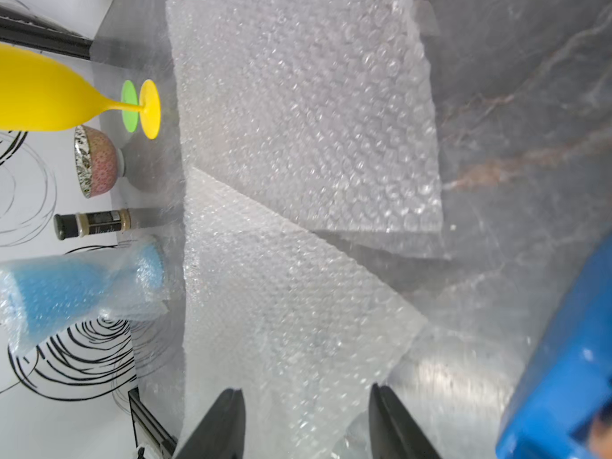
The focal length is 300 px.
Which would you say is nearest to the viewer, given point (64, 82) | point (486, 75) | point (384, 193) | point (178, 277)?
point (486, 75)

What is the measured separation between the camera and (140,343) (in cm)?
60.7

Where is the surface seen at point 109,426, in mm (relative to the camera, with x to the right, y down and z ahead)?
(-456, 426, 690)

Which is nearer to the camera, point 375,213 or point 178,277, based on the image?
point 375,213

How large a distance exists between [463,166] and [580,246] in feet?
0.20

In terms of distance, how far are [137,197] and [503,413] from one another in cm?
54.8

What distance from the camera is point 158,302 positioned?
1.545 ft

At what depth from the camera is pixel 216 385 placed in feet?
1.25

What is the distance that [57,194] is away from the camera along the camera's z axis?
62.0 cm

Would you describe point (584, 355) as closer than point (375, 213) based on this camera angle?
Yes

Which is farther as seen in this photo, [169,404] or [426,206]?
[169,404]

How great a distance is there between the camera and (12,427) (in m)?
0.58

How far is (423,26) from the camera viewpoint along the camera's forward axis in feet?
0.53

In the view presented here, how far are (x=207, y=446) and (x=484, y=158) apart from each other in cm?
16.1

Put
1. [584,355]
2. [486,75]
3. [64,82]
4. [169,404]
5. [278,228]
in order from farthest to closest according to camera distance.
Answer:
[169,404] → [64,82] → [278,228] → [486,75] → [584,355]

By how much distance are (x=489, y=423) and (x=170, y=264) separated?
42.3cm

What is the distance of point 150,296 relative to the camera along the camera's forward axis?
1.510ft

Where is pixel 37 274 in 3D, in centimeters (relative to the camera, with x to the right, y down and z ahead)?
(-32.0, 5.0, 35.5)

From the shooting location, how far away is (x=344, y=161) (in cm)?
20.7

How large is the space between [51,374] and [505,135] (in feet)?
2.78

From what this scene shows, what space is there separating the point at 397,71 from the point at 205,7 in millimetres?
231

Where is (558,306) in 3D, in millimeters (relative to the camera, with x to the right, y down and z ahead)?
(116, 33, 138)

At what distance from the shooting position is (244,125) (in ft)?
0.92
